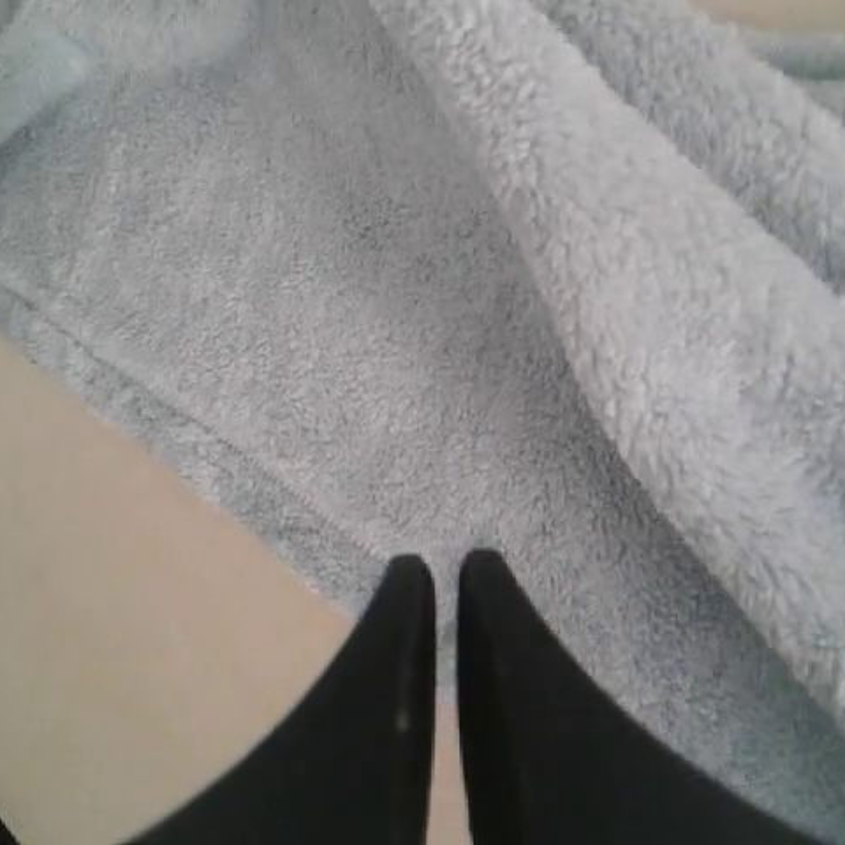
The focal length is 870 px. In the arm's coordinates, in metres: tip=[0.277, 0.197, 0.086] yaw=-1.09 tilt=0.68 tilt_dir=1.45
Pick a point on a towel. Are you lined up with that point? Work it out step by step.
Towel: at (560, 386)
Where the gripper would land if lowered straight down: (653, 535)
Gap right in the image ~ -0.023 m
Gap up in the image ~ 0.033 m
Image right, in the arm's axes = (cos(yaw), sin(yaw)) = (cos(-1.09), sin(-1.09)) = (0.462, -0.887)
Image up, in the arm's axes = (-sin(yaw), cos(yaw)) = (0.887, 0.462)
Move = gap right * image right + gap up * image up = -0.023 * (0.462, -0.887) + 0.033 * (0.887, 0.462) = (0.019, 0.036) m
Target = tip + move = (0.277, 0.197) + (0.019, 0.036) = (0.296, 0.233) m
Distance to move = sqrt(0.019**2 + 0.036**2) = 0.041 m
Lined up (within 0.02 m)? 0.041 >= 0.02, so no
